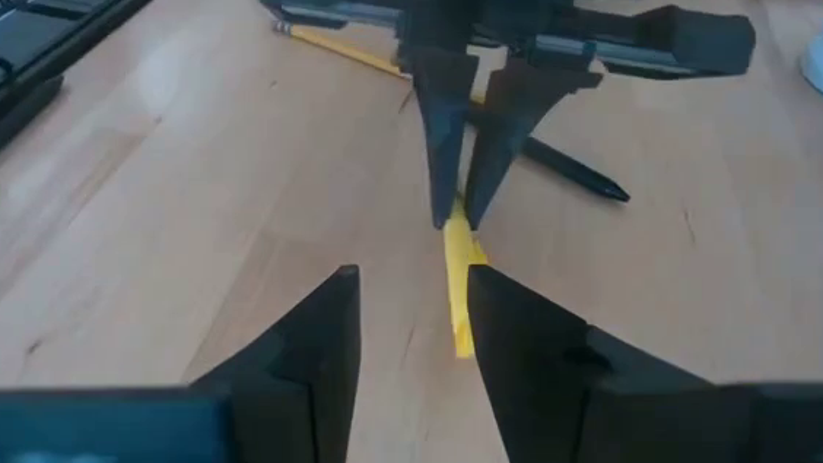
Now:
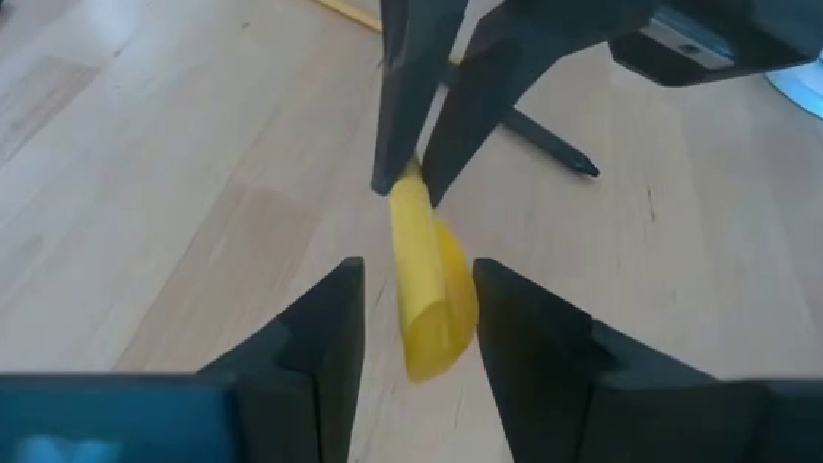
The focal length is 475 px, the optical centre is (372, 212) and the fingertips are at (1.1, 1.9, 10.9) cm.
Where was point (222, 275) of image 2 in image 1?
[261, 318]
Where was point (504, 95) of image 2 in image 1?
[514, 139]
